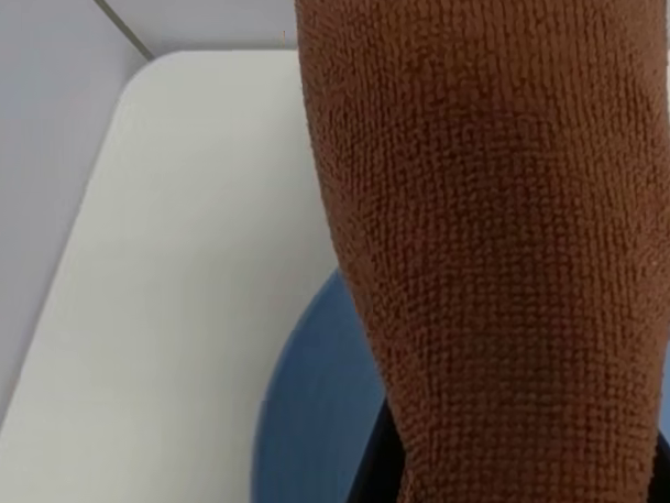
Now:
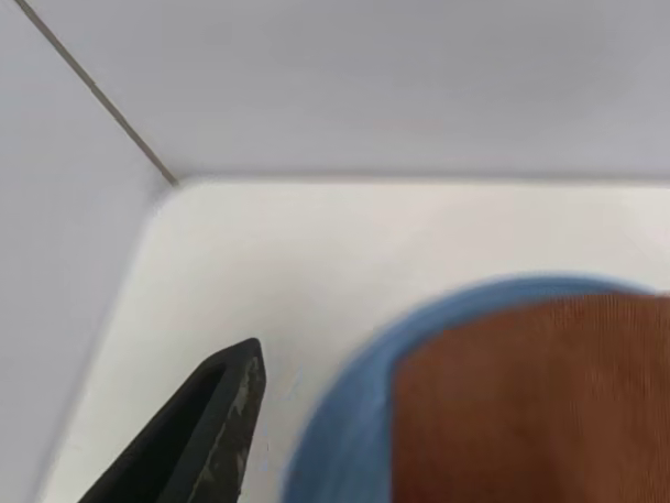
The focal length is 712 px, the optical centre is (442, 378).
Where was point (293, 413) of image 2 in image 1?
[273, 329]
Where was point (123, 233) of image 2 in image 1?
[83, 117]
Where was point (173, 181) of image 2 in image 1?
[149, 55]
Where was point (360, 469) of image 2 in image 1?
[345, 398]
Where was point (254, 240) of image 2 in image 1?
[232, 125]
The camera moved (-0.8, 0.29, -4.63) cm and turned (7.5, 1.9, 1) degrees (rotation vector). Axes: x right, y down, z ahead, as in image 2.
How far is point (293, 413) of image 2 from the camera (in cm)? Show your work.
Match in image 1: (273, 329)
Lens distortion: small
Corrected for the turn = (273, 329) rotated by (-7.5, -1.9, -1) degrees = (248, 426)
Shift in x = 248 - 293 = -45 px
Pixels from centre = 248 - 442 = -194 px
Depth = (focal length × move right - pixels from centre × move ahead) / shift = (712 × (-0.8) - (-194) × (-4.63)) / (-45) = (-569.6 - 898.22) / (-45) = -1467.82 / (-45) = 32.6 cm
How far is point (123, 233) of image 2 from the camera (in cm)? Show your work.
Match in image 1: (83, 117)
Lens distortion: small
Corrected for the turn = (83, 117) rotated by (-7.5, -1.9, -1) degrees = (64, 221)
Shift in x = 64 - 123 = -59 px
Pixels from centre = 64 - 442 = -378 px
Depth = (focal length × move right - pixels from centre × move ahead) / shift = (712 × (-0.8) - (-378) × (-4.63)) / (-59) = (-569.6 - 1750.14) / (-59) = -2319.74 / (-59) = 39.3 cm
